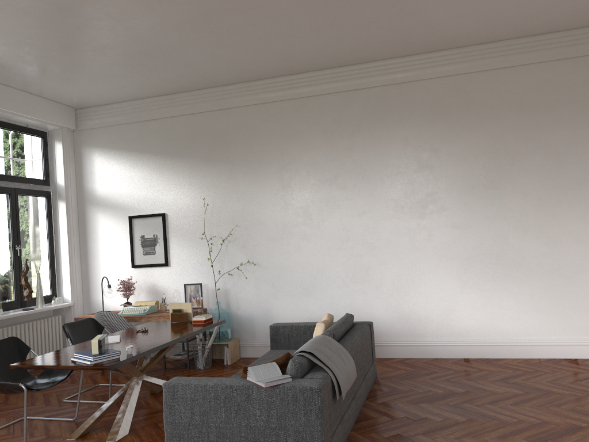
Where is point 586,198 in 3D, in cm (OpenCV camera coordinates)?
(354, -40, 618)

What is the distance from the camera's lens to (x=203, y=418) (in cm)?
374

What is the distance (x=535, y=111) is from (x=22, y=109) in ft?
22.5

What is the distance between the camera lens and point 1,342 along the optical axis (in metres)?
5.02

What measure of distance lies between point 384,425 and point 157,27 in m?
4.55

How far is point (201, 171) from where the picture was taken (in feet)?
25.1

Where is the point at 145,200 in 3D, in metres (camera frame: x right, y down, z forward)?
(-2.32, -0.49, 7.92)

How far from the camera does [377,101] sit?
22.6ft

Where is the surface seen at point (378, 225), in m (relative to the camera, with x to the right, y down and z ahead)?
(1.13, -0.08, 6.90)

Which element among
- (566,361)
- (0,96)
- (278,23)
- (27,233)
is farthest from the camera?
(27,233)

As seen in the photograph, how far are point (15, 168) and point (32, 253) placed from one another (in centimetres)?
126

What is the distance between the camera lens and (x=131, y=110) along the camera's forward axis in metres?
7.95

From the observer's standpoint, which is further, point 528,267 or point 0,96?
point 0,96

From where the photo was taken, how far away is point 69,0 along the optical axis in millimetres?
4710

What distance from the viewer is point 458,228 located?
21.7ft

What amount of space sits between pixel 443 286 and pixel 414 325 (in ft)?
2.13

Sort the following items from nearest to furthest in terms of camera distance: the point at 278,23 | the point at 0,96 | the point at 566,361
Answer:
the point at 278,23, the point at 566,361, the point at 0,96

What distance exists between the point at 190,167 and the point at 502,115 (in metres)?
4.41

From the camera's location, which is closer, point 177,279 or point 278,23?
point 278,23

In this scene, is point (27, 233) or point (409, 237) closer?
point (409, 237)

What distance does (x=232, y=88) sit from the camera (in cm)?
747

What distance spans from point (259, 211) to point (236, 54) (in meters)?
2.19

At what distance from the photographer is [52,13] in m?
4.93
